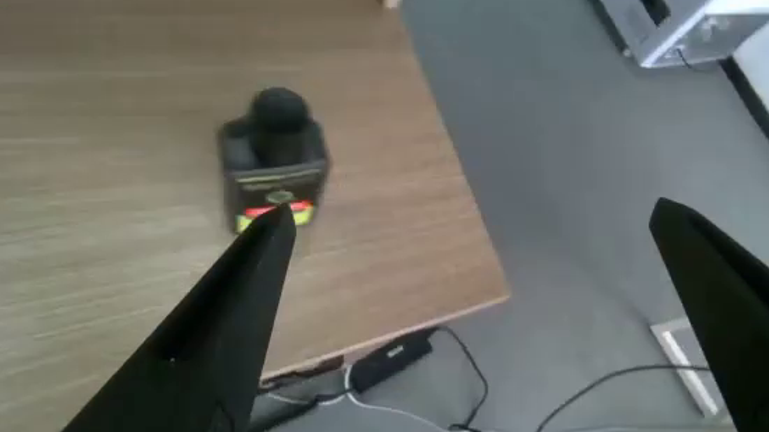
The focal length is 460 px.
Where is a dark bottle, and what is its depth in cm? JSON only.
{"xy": [270, 160], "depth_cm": 26.2}
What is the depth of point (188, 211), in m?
0.336
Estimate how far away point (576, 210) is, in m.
1.534
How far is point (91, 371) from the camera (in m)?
0.281
